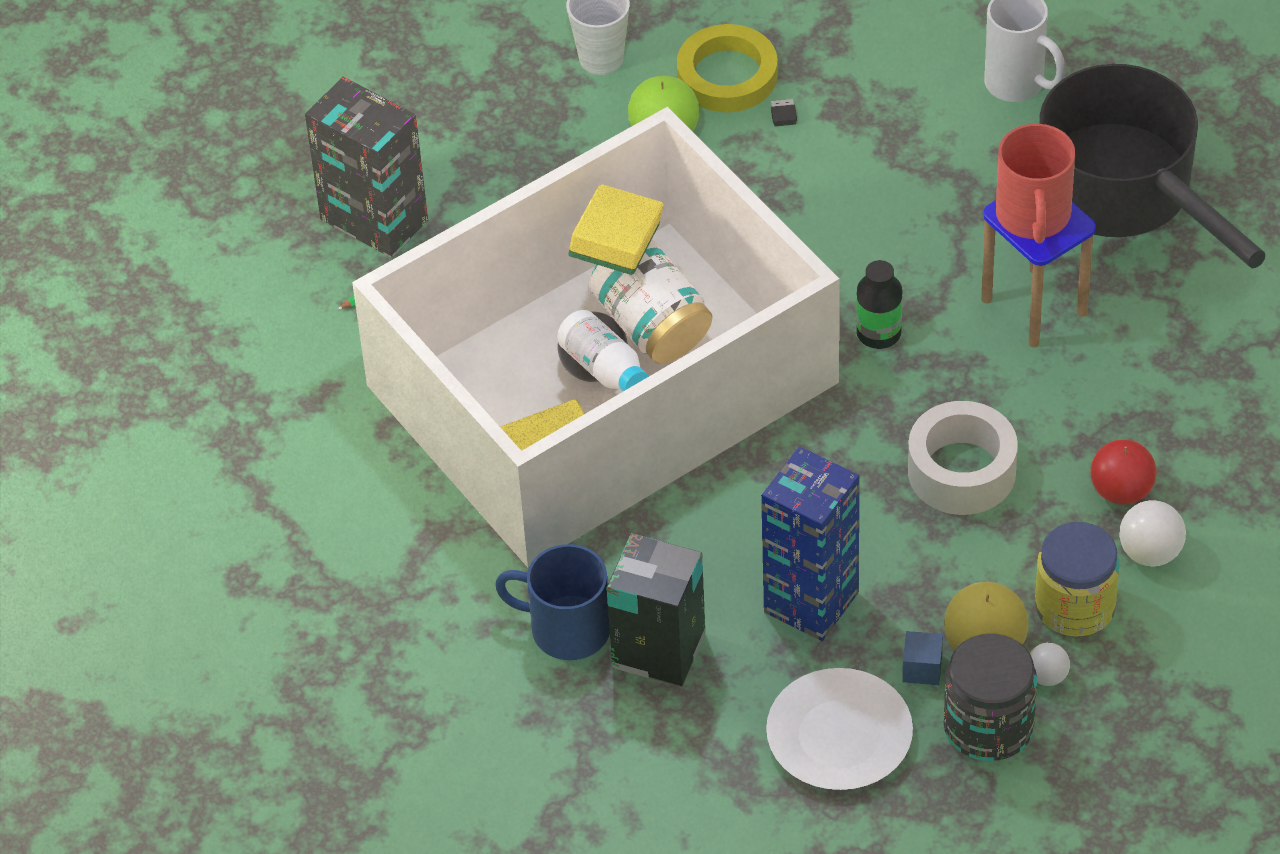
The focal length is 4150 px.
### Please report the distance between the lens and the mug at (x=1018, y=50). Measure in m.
4.55

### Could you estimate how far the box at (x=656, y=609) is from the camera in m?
4.05

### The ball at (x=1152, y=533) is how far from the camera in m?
4.17

